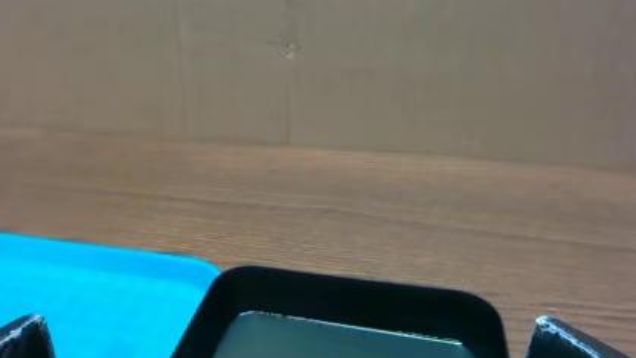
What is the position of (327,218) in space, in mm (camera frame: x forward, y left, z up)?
(490, -8, -39)

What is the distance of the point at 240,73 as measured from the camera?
0.622 meters

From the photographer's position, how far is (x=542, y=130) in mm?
587

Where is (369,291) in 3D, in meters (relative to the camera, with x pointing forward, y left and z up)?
(0.342, -0.035, -0.076)

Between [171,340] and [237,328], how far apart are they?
0.150ft

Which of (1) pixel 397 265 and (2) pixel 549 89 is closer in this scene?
(1) pixel 397 265

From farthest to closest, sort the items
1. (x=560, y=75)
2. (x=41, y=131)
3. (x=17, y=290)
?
(x=41, y=131)
(x=560, y=75)
(x=17, y=290)

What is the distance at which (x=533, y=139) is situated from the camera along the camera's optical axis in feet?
1.945

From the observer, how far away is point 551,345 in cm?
9.0

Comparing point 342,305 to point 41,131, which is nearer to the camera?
point 342,305

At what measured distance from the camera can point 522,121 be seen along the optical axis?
58.6 centimetres

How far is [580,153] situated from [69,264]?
1.827 feet

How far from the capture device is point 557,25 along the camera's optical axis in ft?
1.766

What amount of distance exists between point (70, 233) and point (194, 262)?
0.501ft

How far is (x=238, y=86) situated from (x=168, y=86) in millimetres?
99

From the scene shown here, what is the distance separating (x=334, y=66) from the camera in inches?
23.52

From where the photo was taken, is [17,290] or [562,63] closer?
[17,290]

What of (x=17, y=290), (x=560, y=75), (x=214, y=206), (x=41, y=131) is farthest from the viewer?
(x=41, y=131)

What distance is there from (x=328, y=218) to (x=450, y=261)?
0.402ft

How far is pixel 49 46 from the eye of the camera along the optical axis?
65.6cm

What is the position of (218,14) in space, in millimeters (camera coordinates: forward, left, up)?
(596, 123, 203)

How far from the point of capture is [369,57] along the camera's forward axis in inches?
23.06

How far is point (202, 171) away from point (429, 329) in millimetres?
342
